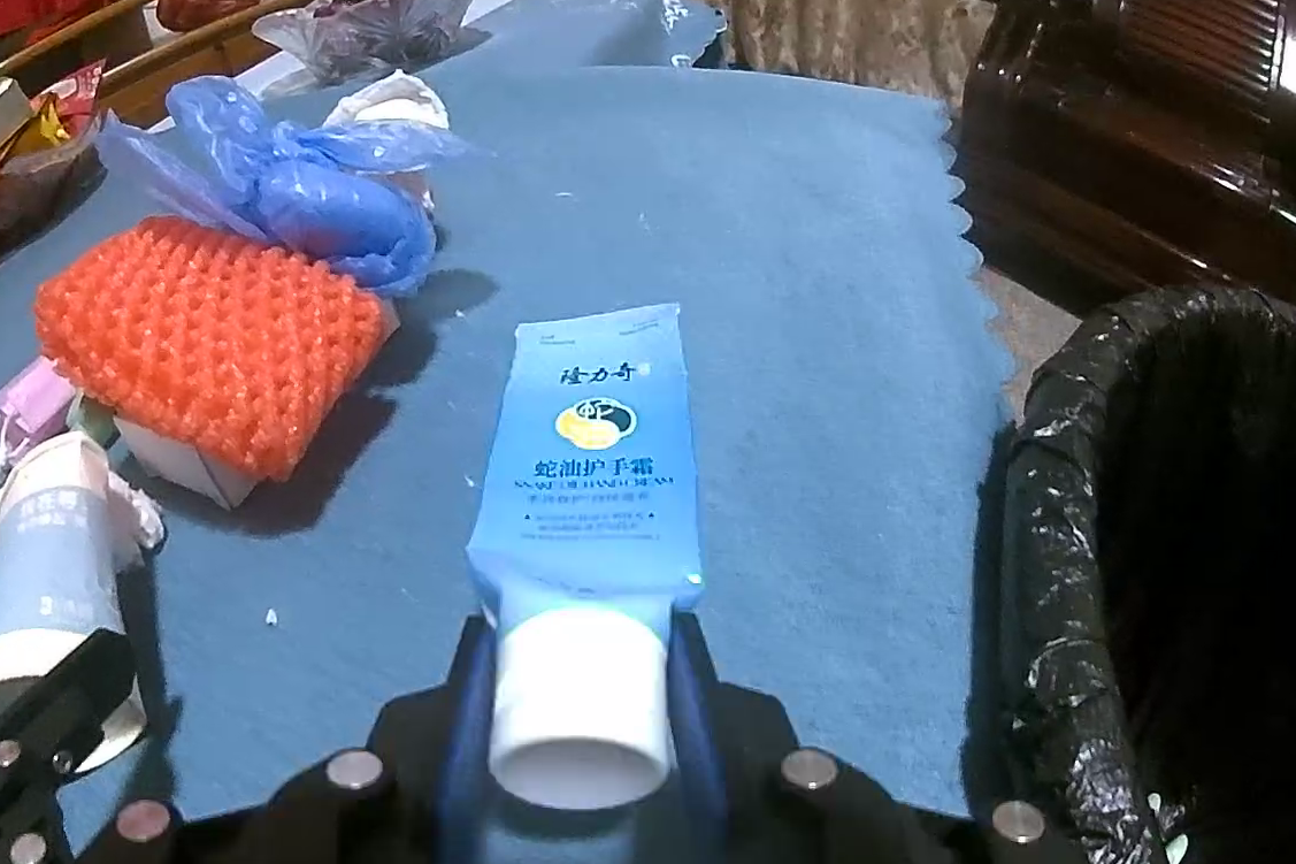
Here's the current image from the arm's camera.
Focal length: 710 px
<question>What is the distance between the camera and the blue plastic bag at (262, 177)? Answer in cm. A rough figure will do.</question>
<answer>Around 19 centimetres</answer>
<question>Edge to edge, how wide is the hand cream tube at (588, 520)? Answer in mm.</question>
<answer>Around 44 millimetres</answer>
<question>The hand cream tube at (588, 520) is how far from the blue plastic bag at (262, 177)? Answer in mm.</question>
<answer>Around 151 millimetres</answer>
